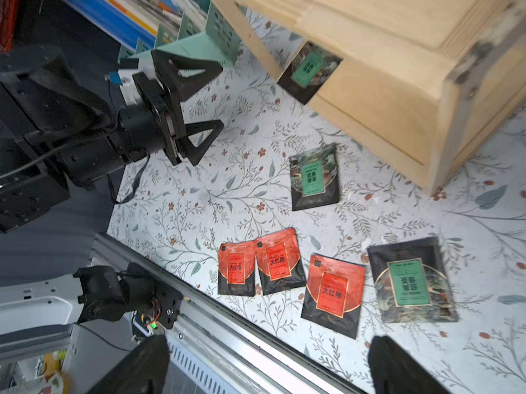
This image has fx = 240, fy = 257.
**Estimate the distance from the camera to the bag at [332, 303].**
About 33.8 centimetres.

**19 centimetres: is the bag at [332, 303] wider than that?**
no

